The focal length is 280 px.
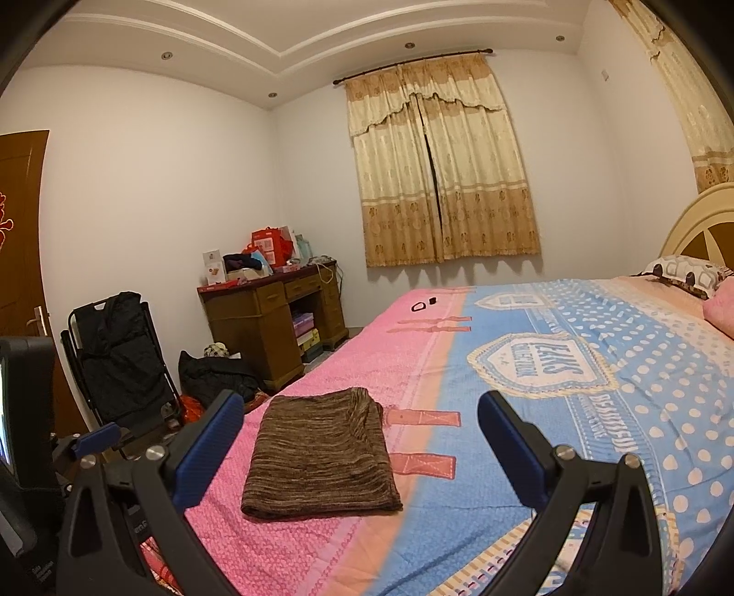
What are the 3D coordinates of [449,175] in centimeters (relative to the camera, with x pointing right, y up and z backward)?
(68.7, 104.7, -185.7)

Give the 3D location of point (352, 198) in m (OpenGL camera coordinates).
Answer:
(-0.057, 0.981, -2.232)

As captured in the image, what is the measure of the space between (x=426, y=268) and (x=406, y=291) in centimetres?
25.3

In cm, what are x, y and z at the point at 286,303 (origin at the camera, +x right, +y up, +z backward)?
(-46.9, 7.2, -179.2)

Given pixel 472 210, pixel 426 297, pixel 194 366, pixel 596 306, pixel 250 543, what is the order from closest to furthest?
pixel 250 543 < pixel 596 306 < pixel 426 297 < pixel 194 366 < pixel 472 210

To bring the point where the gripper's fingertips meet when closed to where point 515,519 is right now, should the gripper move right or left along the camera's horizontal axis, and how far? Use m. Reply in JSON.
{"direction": "right", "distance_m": 0.153}

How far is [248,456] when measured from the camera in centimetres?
34.4

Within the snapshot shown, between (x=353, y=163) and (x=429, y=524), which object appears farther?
(x=353, y=163)

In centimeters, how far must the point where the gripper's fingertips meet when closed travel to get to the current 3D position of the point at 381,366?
48.6

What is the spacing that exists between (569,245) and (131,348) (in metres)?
2.886

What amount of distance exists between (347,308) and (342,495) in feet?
7.464

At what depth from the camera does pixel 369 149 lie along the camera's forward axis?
2.027m

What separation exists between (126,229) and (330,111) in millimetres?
1992

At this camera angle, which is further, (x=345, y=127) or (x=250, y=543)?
(x=345, y=127)

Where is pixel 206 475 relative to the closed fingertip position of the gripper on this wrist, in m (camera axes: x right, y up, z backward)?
(-0.053, -0.018, 0.056)

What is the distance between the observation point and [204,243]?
66.81 inches

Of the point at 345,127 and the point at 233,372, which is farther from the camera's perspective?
the point at 345,127

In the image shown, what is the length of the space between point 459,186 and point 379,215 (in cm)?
67.7

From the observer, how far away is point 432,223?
199.8 cm

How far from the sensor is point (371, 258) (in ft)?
7.456

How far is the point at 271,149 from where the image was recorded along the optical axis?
2.325 meters

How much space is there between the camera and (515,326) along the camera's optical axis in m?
0.703

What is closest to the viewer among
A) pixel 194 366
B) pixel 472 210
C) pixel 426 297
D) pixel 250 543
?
pixel 250 543

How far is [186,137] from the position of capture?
148.3 centimetres

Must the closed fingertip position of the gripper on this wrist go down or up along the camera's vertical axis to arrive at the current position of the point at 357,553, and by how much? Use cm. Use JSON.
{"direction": "down", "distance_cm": 18.8}

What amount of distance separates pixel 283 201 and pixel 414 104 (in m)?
1.504

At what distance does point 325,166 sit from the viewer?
7.368 feet
